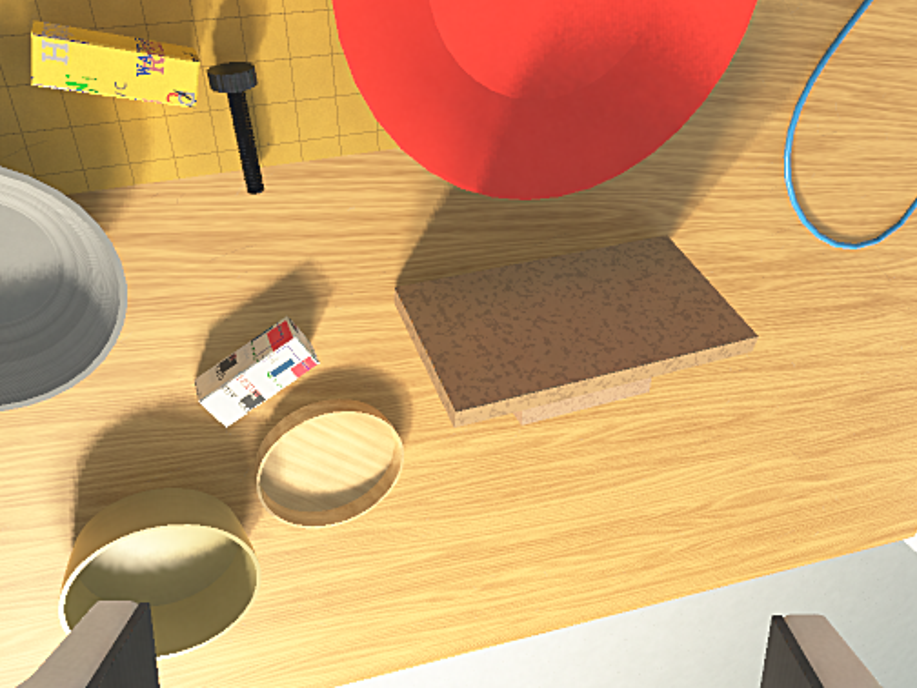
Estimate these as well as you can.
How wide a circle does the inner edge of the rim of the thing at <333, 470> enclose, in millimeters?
82

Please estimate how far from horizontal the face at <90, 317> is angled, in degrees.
54

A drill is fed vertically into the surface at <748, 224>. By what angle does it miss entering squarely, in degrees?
0

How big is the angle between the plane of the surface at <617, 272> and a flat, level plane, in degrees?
79

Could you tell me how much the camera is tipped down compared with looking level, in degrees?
50

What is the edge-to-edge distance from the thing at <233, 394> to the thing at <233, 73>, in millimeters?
73

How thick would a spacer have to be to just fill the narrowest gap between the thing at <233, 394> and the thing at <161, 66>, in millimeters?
119

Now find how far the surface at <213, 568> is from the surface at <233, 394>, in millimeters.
139

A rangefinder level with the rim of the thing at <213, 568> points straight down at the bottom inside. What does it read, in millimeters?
32

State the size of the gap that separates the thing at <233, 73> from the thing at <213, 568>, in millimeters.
174

